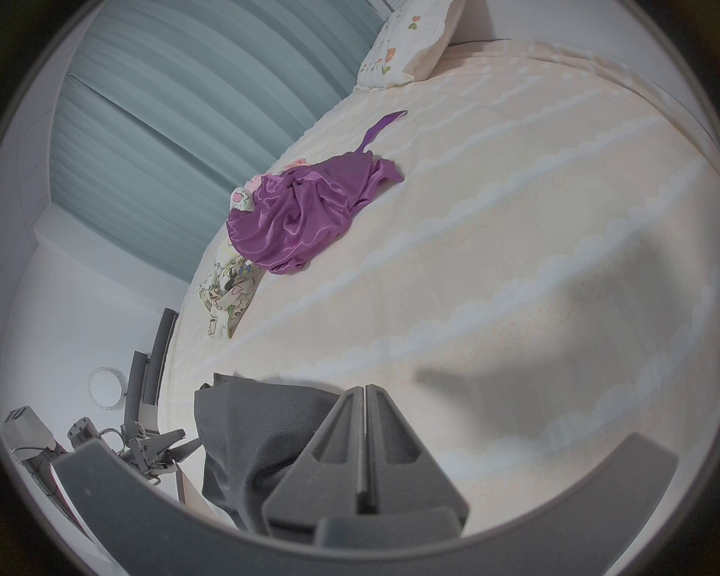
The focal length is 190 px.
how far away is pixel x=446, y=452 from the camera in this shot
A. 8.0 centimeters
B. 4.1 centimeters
A
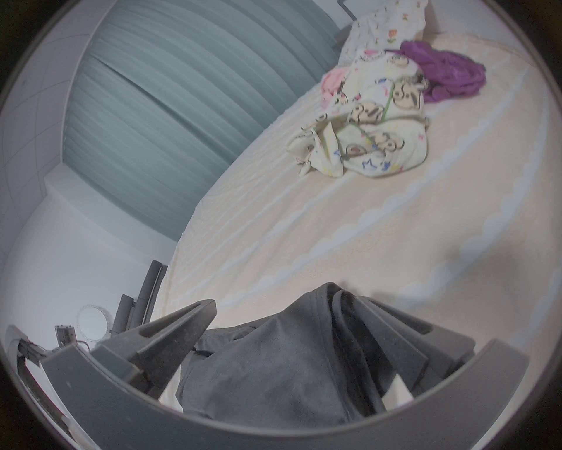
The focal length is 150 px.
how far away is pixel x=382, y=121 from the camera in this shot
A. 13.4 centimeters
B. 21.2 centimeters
A
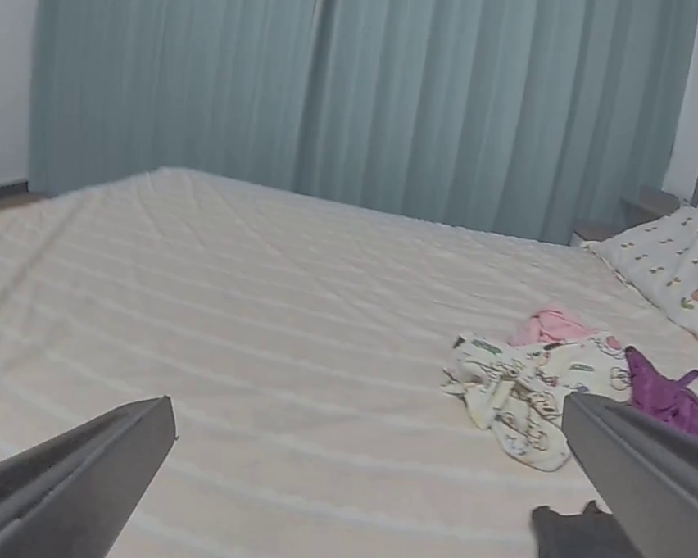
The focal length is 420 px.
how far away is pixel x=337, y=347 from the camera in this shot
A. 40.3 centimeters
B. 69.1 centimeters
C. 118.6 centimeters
B
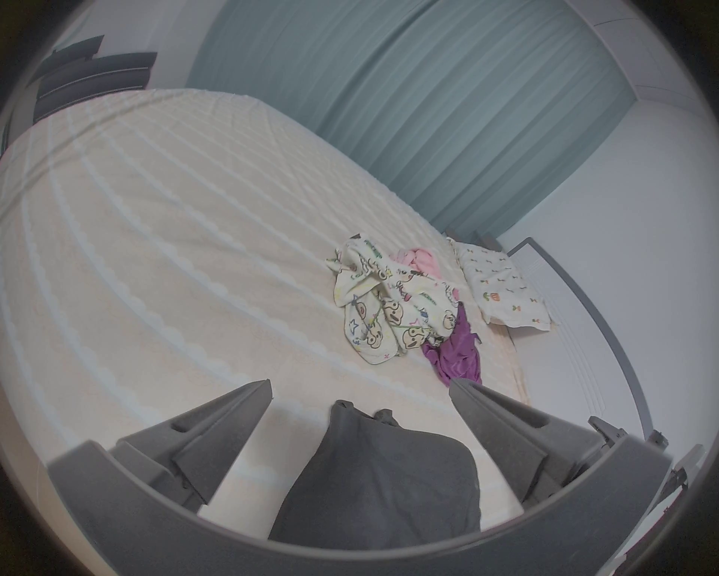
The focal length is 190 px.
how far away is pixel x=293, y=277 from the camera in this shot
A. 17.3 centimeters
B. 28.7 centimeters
B
